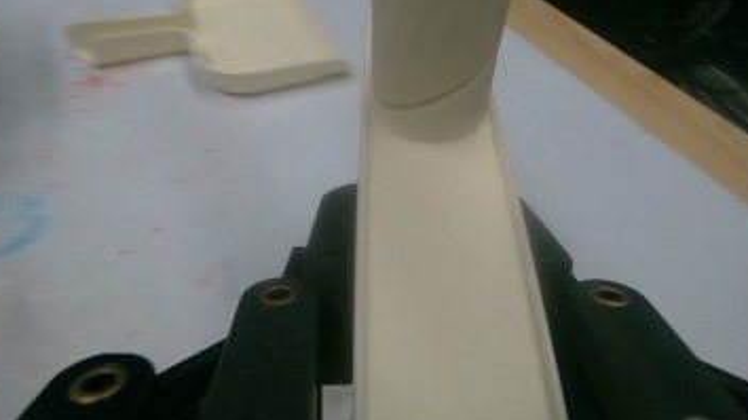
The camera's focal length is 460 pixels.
The overall length of the handle at <119, 41> works out to 3.1 inches.
The handle at <119, 41> has a width of 1.2 inches.
